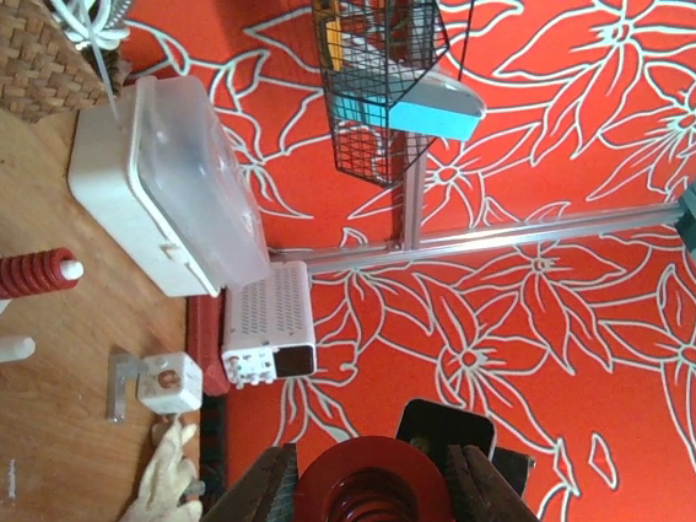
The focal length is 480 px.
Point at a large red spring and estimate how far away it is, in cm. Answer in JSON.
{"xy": [12, 276], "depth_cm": 32.1}
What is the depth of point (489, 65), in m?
0.633
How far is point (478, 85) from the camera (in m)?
0.657
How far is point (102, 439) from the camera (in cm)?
46.6
